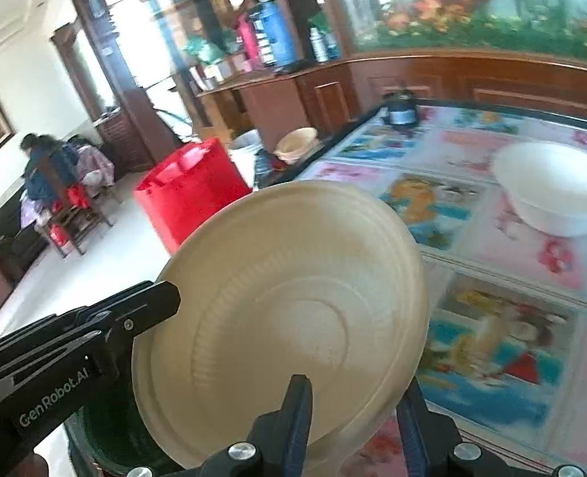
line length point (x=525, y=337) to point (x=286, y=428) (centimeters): 23.7
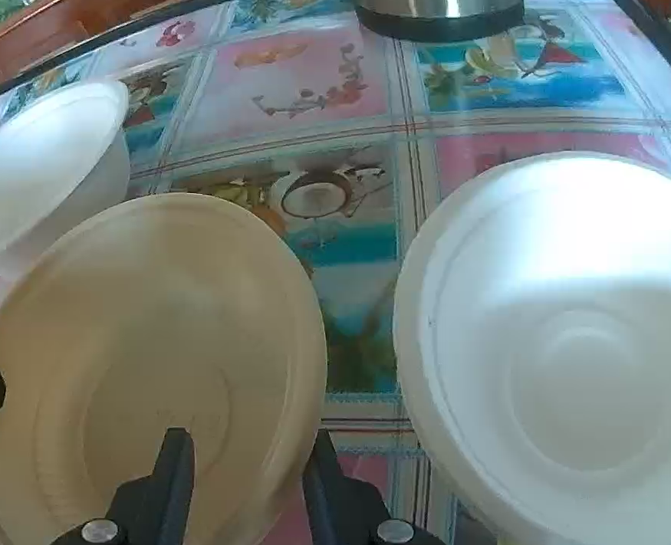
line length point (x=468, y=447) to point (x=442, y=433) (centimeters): 0.7
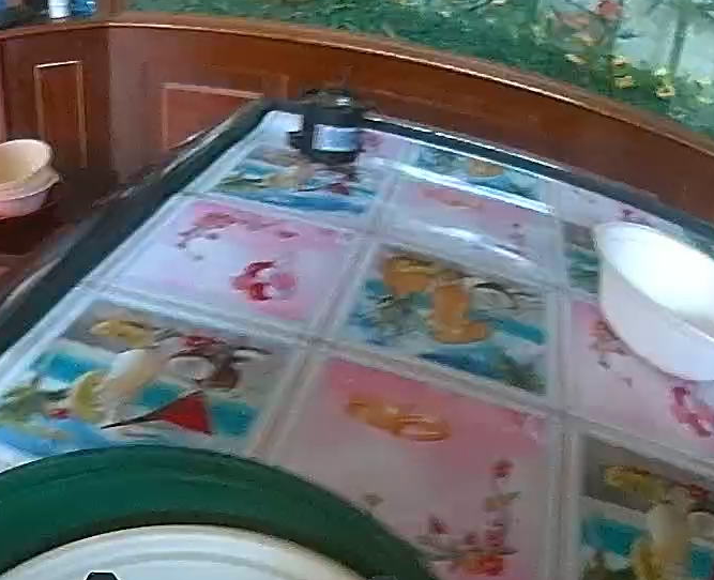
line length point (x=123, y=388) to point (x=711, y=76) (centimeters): 139.6
